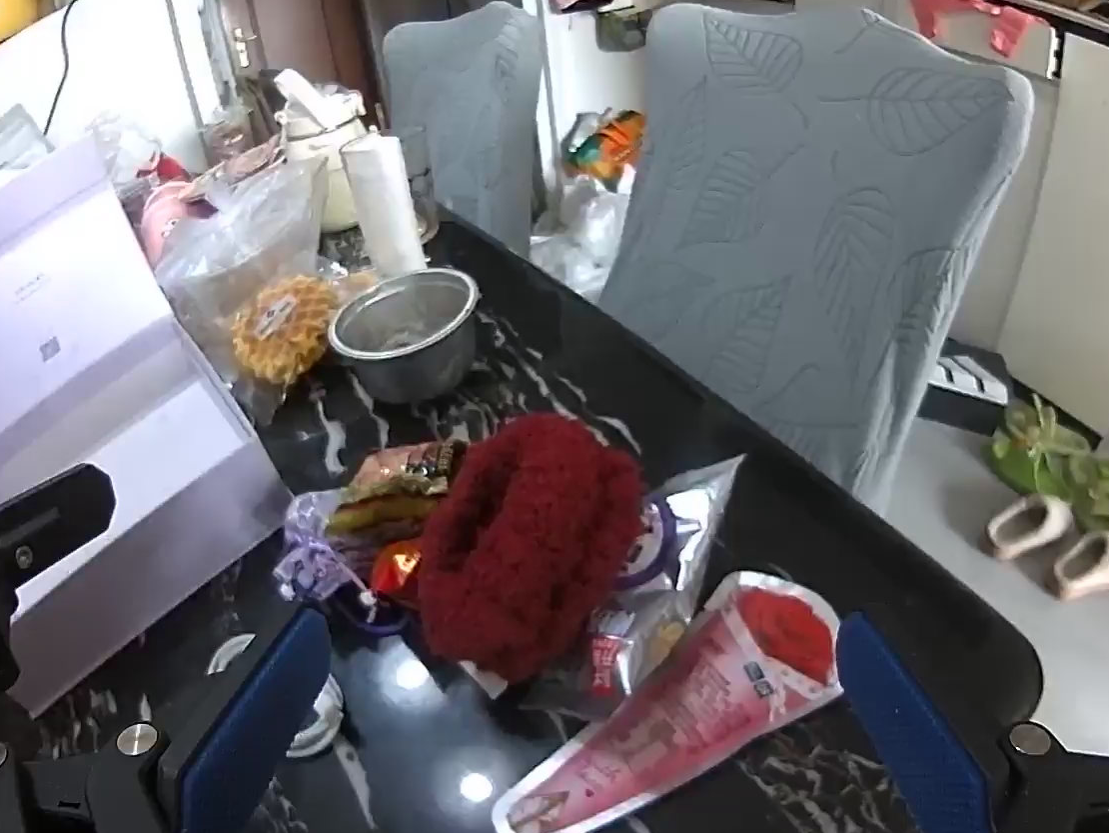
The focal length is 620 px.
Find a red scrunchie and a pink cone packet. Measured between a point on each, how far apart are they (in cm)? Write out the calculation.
Red scrunchie: pixel (528, 542), depth ~ 19.9 cm
Pink cone packet: pixel (677, 702), depth ~ 21.8 cm
Difference in the image plane ~ 8.7 cm
Depth difference = 21.8 - 19.9 = 1.9 cm
Straight-line distance = sqrt(difference in the image plane**2 + depth difference**2) = sqrt(8.7**2 + 1.9**2) = 8.9 cm
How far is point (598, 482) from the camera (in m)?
0.219
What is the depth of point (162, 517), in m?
0.255
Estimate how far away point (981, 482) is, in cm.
118.1
